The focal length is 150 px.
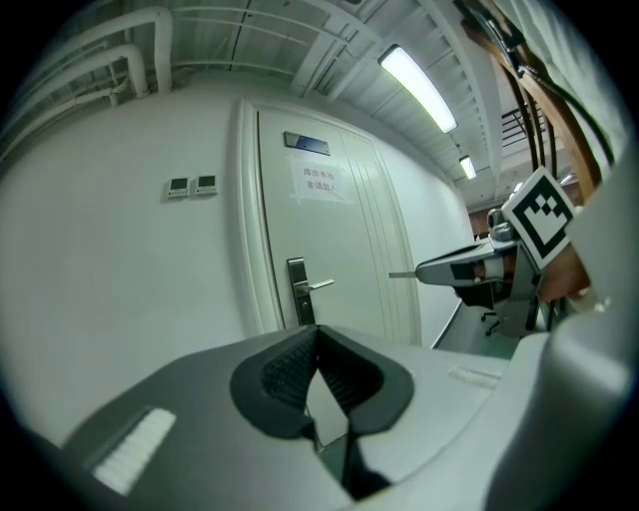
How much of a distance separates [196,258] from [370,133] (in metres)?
1.523

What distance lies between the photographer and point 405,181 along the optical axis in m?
1.169

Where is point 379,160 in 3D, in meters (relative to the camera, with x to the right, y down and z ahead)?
(0.481, -0.722, 1.001)

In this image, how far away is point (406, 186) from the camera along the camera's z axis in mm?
1159

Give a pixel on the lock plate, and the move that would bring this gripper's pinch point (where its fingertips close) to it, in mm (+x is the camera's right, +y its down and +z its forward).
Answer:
[297,290], offset (-86, 90, 464)

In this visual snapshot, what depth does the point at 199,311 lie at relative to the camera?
1.365ft

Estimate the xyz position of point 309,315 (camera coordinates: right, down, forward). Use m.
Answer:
(-0.032, 0.248, 0.578)

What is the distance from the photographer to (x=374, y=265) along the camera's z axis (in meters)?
0.801

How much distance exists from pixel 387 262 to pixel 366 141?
945 mm

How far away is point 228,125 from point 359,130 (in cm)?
93.7

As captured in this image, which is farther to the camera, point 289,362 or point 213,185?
point 213,185

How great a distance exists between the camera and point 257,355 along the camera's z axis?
0.062 metres

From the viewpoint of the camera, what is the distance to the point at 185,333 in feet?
1.242

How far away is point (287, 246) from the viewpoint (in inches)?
23.32

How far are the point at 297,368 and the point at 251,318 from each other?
1.635 ft

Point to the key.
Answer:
[401,275]

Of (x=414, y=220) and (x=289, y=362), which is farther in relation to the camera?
(x=414, y=220)

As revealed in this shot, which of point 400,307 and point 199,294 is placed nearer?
point 199,294

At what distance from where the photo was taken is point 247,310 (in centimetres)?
49.1
